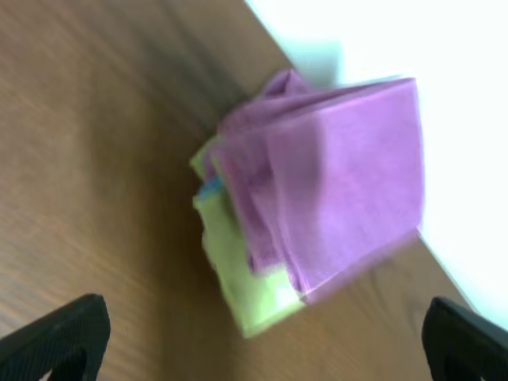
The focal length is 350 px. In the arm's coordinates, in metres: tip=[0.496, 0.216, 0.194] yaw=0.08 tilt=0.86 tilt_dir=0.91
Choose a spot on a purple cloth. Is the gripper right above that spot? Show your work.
Purple cloth: at (318, 152)
Going straight down, the gripper lands at: (92, 264)
Error right in the image ≈ 0.096 m
Error up in the image ≈ 0.074 m
Image right, in the arm's axes = (cos(yaw), sin(yaw)) = (cos(0.08), sin(0.08)) = (0.997, 0.080)
Image up, in the arm's axes = (-sin(yaw), cos(yaw)) = (-0.080, 0.997)
Move = error right × image right + error up × image up = 0.096 × (0.997, 0.080) + 0.074 × (-0.080, 0.997) = (0.090, 0.081) m
New position = tip + move = (0.496, 0.216) + (0.090, 0.081) = (0.586, 0.297) m
Length of the move = √(0.090² + 0.081²) = 0.121 m
Lined up (within 0.02 m)? 0.121 ≥ 0.02, so no
